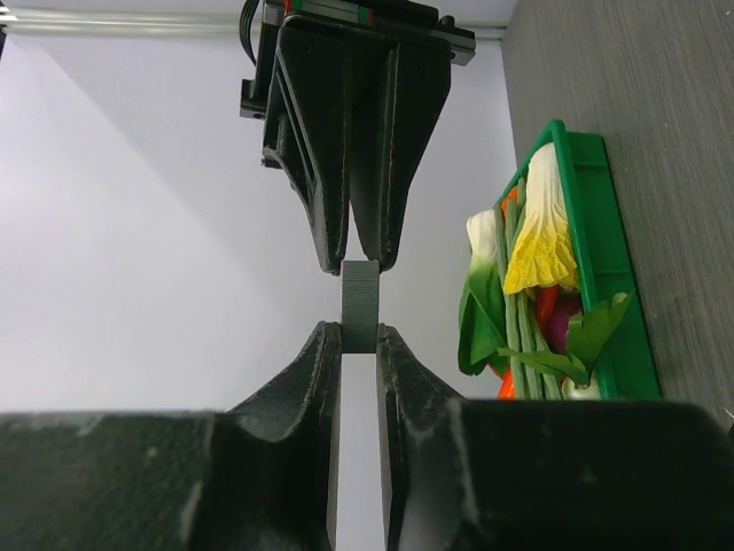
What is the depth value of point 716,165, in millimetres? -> 349 millimetres
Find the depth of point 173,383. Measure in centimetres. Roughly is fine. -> 68 centimetres
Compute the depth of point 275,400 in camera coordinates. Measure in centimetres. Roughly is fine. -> 8 centimetres
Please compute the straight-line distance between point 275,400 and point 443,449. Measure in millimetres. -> 49 millimetres
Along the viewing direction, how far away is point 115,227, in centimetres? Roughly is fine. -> 73 centimetres
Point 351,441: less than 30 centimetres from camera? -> no
